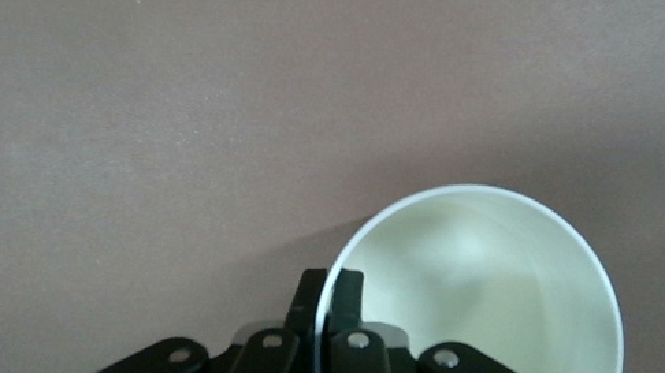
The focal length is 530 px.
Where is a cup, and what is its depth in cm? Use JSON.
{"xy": [478, 265], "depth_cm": 20.4}
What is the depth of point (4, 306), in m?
0.213
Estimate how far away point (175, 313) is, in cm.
21.3
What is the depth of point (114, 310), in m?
0.213
